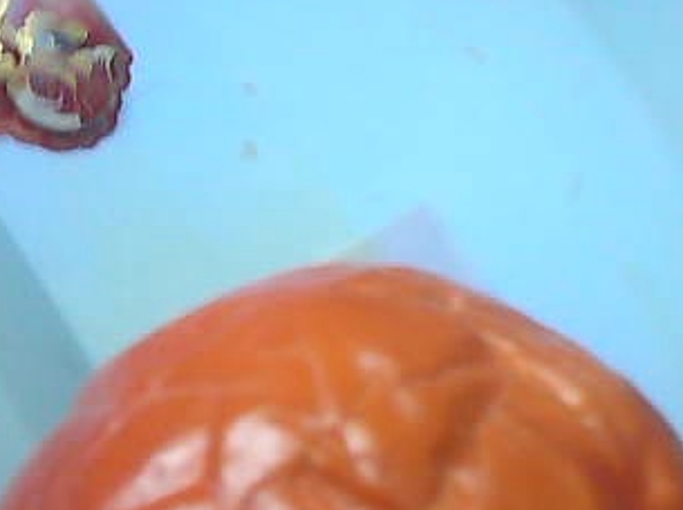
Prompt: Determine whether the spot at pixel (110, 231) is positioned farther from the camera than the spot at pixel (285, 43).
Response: no

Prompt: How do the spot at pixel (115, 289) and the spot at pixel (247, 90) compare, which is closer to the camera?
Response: spot at pixel (115, 289)

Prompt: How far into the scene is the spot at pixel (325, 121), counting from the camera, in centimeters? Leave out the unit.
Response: 82.7

